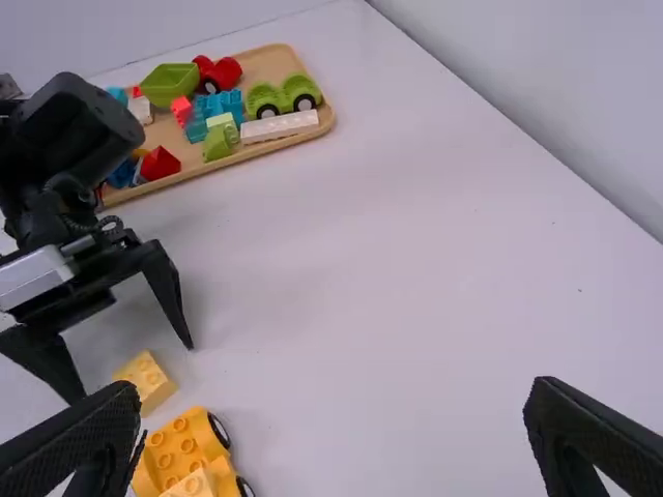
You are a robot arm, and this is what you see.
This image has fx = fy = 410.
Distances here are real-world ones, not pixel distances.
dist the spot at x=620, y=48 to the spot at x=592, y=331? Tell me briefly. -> approx 24.1 centimetres
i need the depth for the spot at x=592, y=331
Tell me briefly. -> The spot at x=592, y=331 sits about 29.5 centimetres away.
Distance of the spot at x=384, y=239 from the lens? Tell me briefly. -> I'd estimate 37.7 centimetres.
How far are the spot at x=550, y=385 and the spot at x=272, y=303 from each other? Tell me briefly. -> Around 28.2 centimetres.
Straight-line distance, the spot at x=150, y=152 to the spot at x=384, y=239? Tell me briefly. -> It comes to 29.1 centimetres.
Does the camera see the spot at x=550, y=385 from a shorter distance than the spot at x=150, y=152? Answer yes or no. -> yes
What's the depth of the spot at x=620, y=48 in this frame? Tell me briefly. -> Roughly 33.9 centimetres from the viewpoint.
